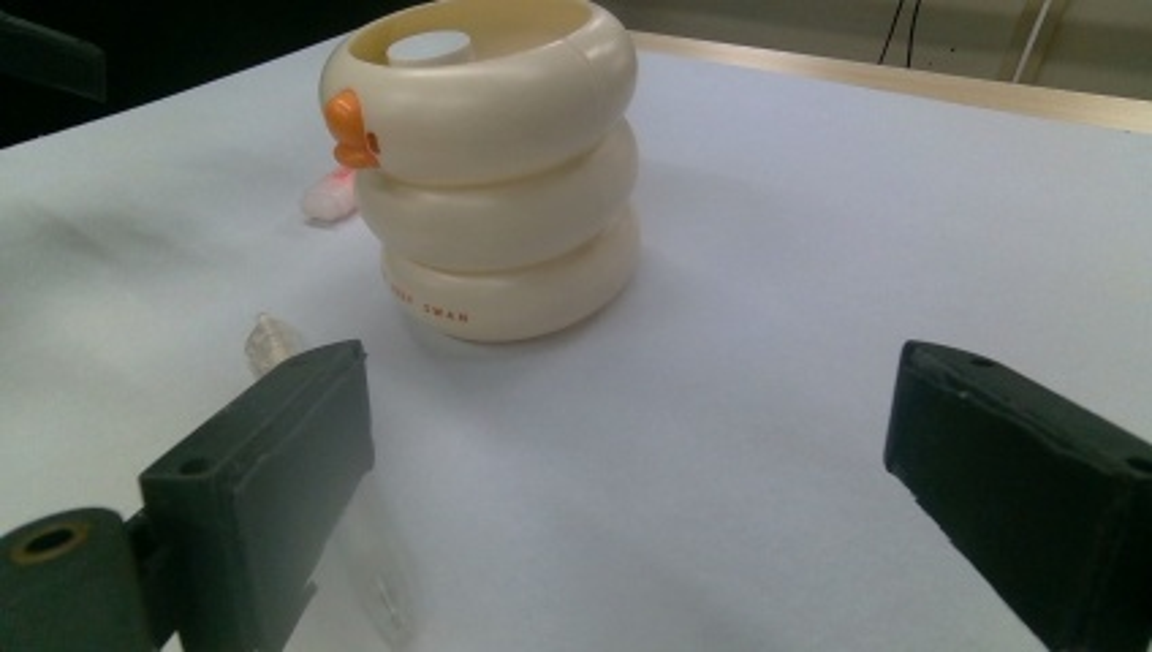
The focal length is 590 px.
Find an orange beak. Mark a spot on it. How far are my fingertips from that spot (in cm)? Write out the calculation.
Where the fingertips would meet: at (621, 359), depth ≈ 11.2 cm
Orange beak: at (357, 148), depth ≈ 16.7 cm
Forward = object depth - fingertip depth = 16.7 - 11.2 = 5.5 cm
Right of the fingertips ≈ -7.1 cm
Down from the fingertips ≈ -5.7 cm
Distance = sqrt(forward^2 + right^2 + down^2) = sqrt(5.5^2 + (-7.1)^2 + (-5.7)^2) = 10.6 cm
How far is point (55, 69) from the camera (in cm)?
25.8
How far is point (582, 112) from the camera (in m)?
0.167
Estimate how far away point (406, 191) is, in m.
0.179
